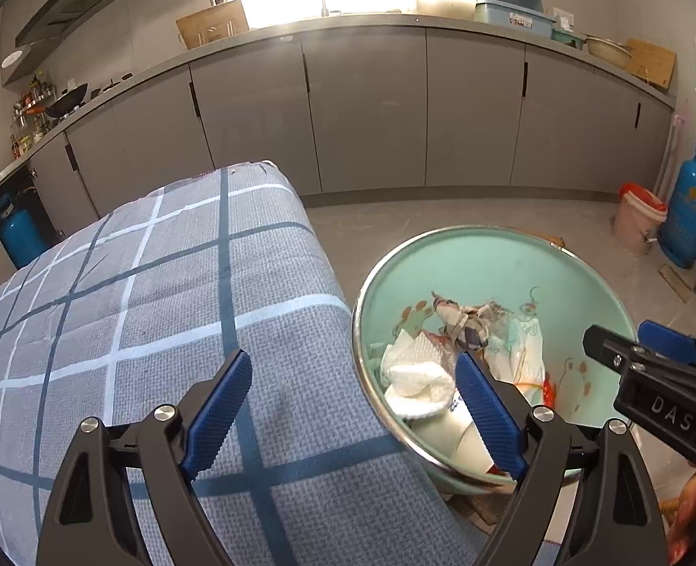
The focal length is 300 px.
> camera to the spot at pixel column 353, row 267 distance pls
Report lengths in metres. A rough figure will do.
0.98 metres
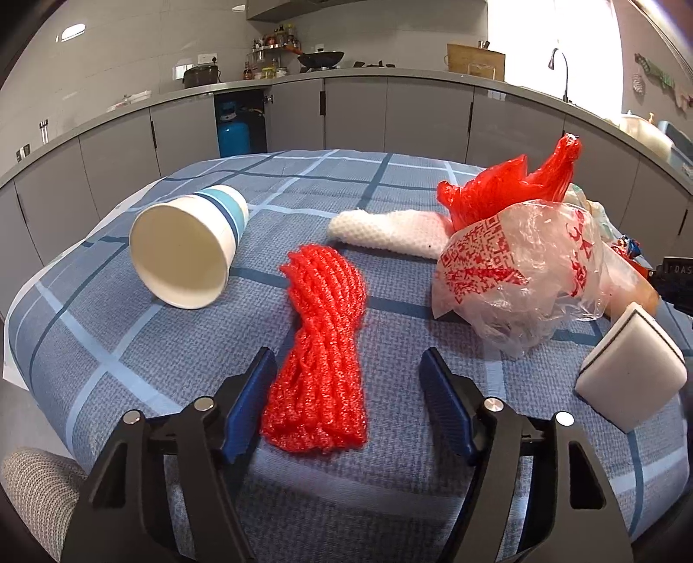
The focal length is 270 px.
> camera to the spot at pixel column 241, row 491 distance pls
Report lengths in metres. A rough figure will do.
0.07 metres
